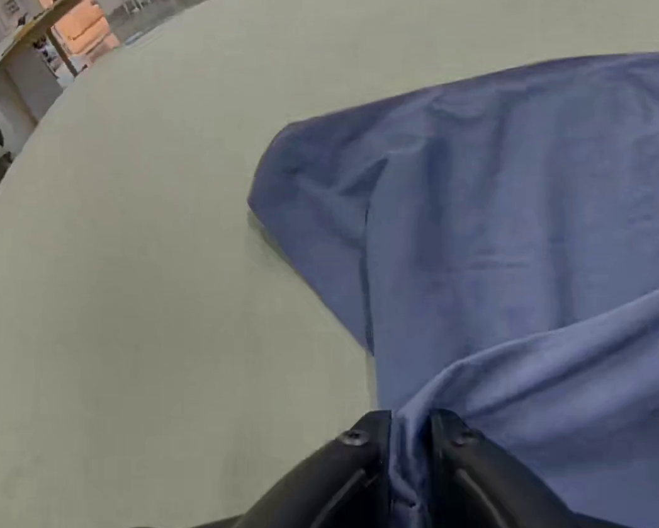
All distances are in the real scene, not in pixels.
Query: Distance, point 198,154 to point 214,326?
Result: 0.162 m
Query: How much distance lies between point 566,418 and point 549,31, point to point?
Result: 0.325 m
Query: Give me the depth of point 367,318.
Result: 0.151 m
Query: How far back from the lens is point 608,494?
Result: 0.084 m
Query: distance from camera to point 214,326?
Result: 0.181 m
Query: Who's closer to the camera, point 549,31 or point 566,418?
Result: Point 566,418
